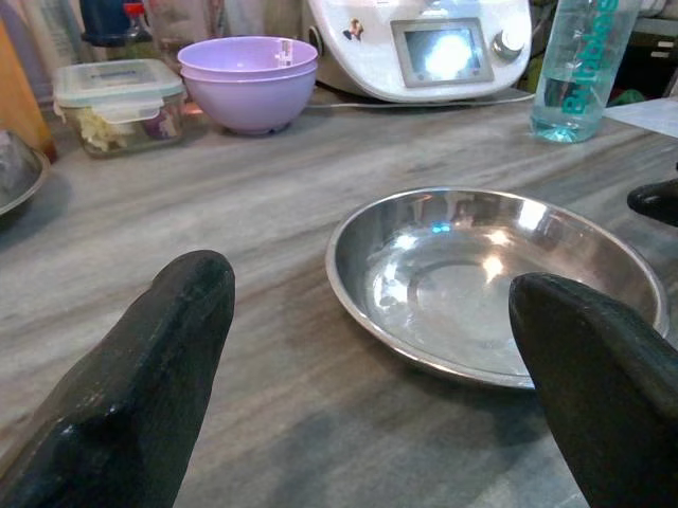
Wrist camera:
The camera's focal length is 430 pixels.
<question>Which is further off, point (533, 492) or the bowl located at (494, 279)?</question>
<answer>the bowl located at (494, 279)</answer>
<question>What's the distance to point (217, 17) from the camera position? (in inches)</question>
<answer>roughly 19.8 inches</answer>
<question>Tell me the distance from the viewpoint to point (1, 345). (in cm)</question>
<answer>roughly 20.0 centimeters</answer>
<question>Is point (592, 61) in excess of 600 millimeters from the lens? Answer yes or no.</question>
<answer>no</answer>
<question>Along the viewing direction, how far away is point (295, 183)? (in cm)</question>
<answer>roughly 34.0 centimeters</answer>
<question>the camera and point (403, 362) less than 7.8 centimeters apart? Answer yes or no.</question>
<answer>no</answer>
